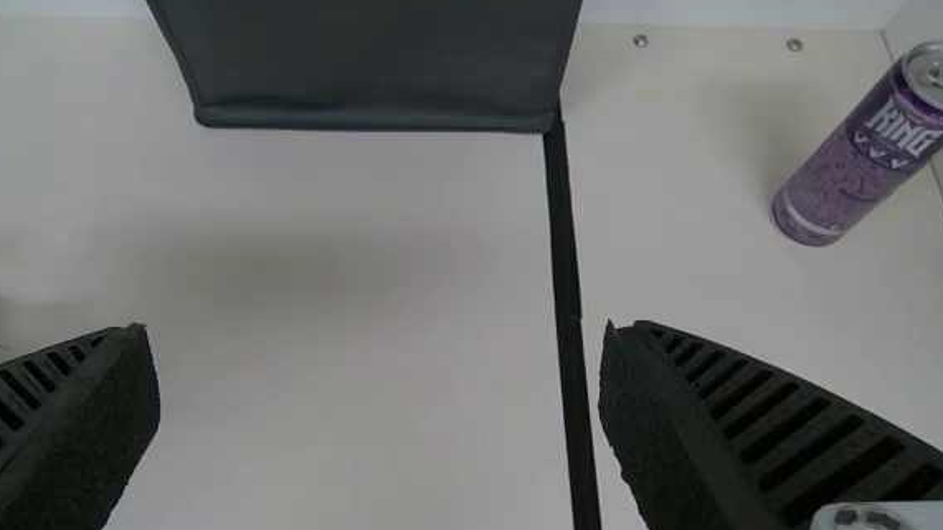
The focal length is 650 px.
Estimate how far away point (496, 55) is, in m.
0.472
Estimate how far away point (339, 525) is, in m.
0.412
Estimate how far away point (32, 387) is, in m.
0.091
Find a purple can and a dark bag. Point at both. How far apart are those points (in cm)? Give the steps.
Purple can: at (899, 126), depth ≈ 38.4 cm
Dark bag: at (309, 15), depth ≈ 44.2 cm
Offset across the image ≈ 37.4 cm
Depth offset = 44.2 - 38.4 = 5.8 cm
Straight-line distance = sqrt(offset across the image^2 + depth offset^2) = sqrt(37.4^2 + 5.8^2) = 37.8 cm
